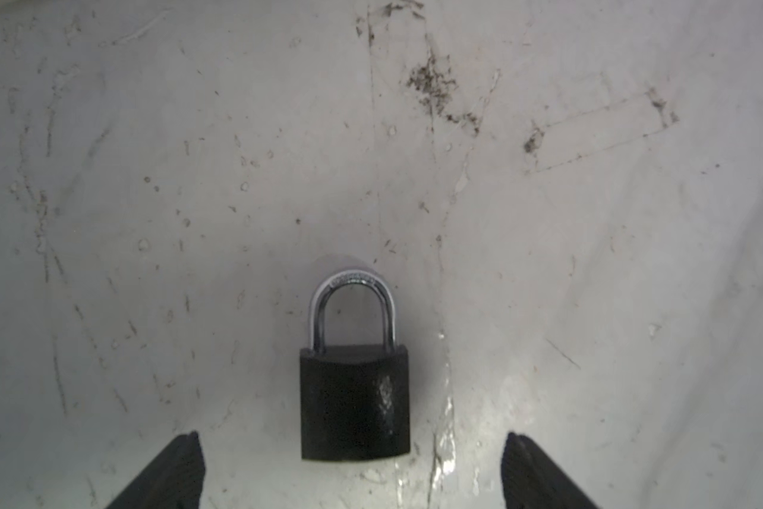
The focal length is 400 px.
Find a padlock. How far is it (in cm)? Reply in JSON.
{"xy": [355, 405], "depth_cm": 11.3}
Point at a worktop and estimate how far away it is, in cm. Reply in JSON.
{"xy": [43, 251], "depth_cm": 12.1}
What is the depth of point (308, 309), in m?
0.124
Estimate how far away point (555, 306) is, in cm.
12.8
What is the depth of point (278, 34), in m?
0.124
